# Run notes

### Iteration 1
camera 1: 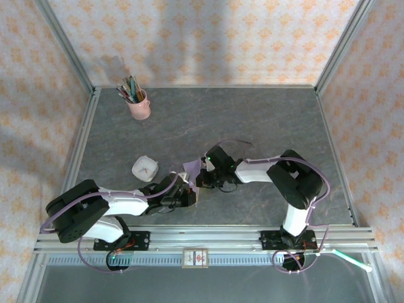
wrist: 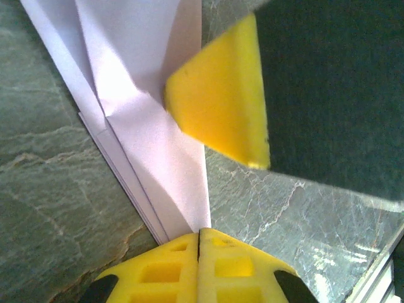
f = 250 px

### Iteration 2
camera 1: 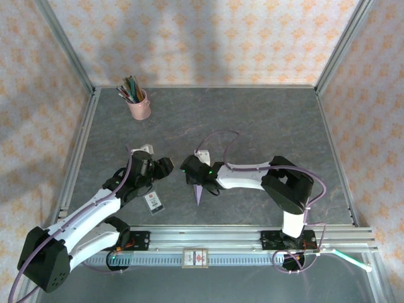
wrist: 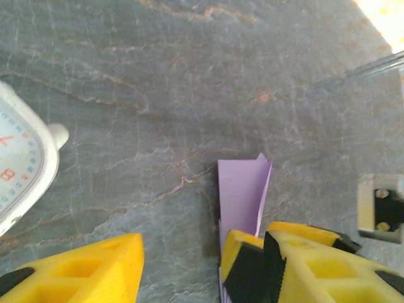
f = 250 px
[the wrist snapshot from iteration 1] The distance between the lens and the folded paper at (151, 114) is 7.9 cm.
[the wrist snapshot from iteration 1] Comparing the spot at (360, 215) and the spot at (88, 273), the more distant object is the spot at (360, 215).
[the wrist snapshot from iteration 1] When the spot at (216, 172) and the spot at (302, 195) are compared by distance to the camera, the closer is the spot at (216, 172).
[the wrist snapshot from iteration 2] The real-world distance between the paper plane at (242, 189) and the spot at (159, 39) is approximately 16.3 cm.
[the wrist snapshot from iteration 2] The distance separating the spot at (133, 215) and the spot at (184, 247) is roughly 5.2 cm.
